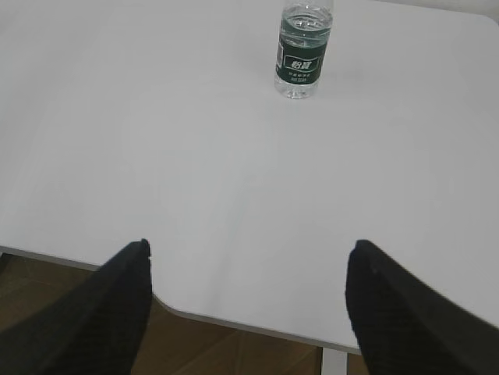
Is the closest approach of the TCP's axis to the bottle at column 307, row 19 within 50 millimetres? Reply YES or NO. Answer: NO.
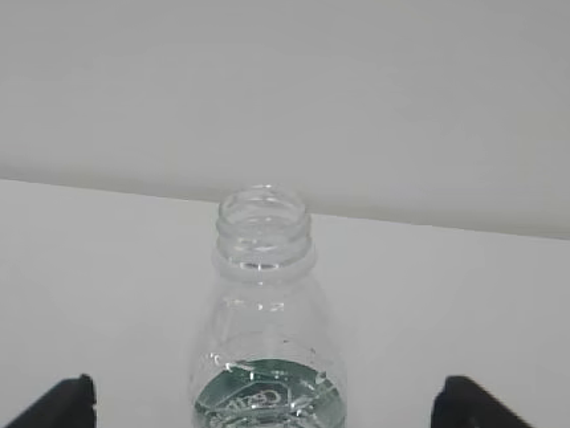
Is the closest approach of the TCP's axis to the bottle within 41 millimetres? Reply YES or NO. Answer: NO.
